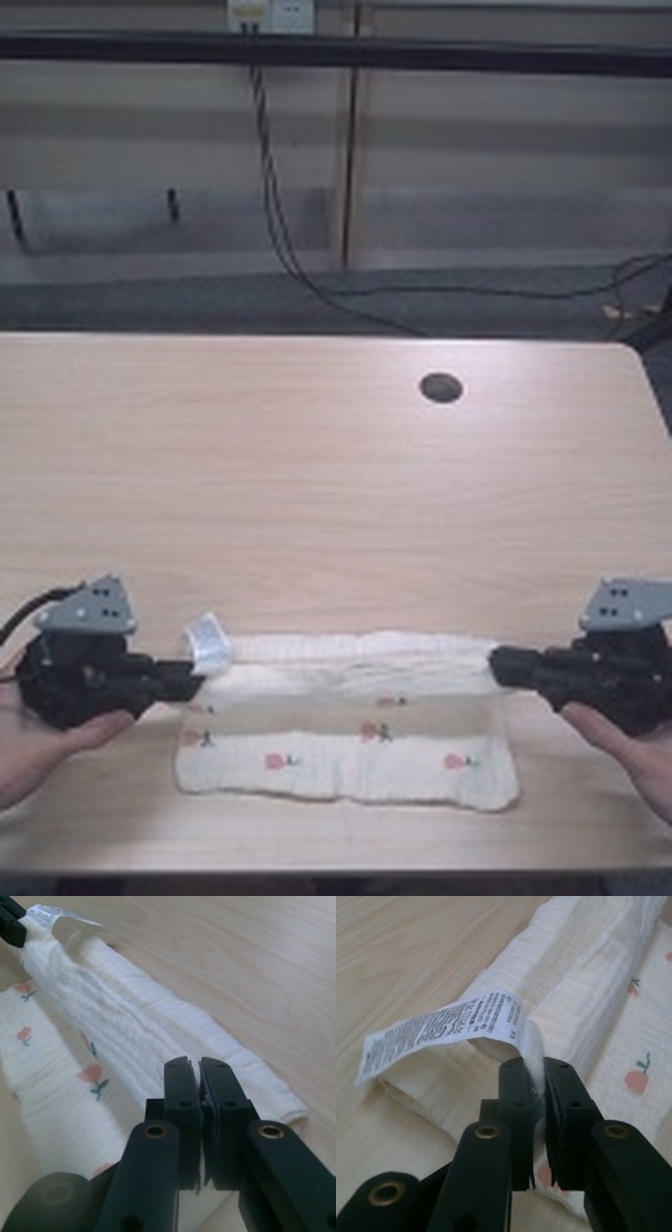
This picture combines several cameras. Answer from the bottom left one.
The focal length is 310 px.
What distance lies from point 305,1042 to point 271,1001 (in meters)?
0.045

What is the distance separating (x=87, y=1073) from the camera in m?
0.216

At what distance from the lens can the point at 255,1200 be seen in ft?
0.225

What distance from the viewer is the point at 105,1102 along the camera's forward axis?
0.652ft

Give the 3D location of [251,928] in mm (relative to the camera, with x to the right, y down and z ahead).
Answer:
(81, -131, 294)

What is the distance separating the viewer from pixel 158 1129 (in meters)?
0.072

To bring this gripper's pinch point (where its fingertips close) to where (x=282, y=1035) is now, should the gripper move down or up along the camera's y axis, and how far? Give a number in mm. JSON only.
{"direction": "up", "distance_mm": 26}

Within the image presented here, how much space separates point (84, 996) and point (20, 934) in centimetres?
9.0

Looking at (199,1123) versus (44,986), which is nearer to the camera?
(199,1123)

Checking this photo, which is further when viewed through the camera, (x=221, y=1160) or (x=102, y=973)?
(x=102, y=973)

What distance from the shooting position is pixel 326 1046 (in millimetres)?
198

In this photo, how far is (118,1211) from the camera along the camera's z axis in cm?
4.8

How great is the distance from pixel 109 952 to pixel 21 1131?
0.167 meters

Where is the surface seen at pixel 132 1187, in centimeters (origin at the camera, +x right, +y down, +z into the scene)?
(-0.6, 2.2, 5.3)

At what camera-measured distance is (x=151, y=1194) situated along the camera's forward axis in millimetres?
52

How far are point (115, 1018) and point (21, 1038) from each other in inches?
4.01

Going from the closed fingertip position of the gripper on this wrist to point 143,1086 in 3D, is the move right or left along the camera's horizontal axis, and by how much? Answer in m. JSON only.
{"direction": "left", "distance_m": 0.023}

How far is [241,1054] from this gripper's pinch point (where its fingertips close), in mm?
86

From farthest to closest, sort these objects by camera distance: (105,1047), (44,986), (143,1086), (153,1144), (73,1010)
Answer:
1. (44,986)
2. (73,1010)
3. (105,1047)
4. (143,1086)
5. (153,1144)

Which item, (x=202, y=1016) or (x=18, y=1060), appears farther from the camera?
(x=18, y=1060)

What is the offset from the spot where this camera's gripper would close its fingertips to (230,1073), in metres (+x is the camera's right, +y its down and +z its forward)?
(0.011, -0.004, -0.017)

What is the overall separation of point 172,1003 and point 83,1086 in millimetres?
89

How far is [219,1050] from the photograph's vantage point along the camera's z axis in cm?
19.2

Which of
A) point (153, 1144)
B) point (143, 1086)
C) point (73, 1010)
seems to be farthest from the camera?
point (73, 1010)

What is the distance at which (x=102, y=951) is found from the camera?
0.270 m

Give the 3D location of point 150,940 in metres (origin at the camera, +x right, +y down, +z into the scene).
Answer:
(-0.018, -0.128, 0.314)

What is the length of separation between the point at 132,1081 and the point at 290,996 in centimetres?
13.8
